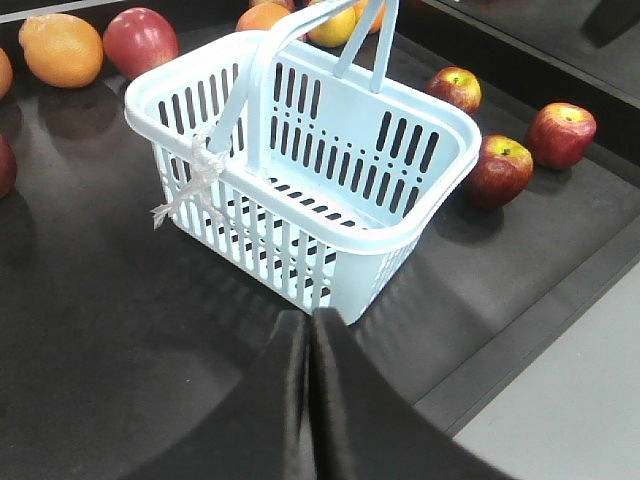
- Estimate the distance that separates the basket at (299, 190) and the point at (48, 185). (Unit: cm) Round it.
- roughly 27 cm
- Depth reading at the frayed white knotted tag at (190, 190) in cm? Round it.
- Looks like 36 cm.
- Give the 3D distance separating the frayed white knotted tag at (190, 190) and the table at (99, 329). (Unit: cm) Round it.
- ~16 cm
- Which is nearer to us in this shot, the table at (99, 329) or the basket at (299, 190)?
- The table is closest.
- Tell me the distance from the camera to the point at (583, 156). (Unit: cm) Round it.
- I'd say 61 cm.
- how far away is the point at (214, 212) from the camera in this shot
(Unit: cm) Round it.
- The depth is 41 cm.
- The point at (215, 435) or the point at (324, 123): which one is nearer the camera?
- The closer one is the point at (215, 435).
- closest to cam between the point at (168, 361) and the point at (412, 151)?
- Closer: the point at (168, 361)
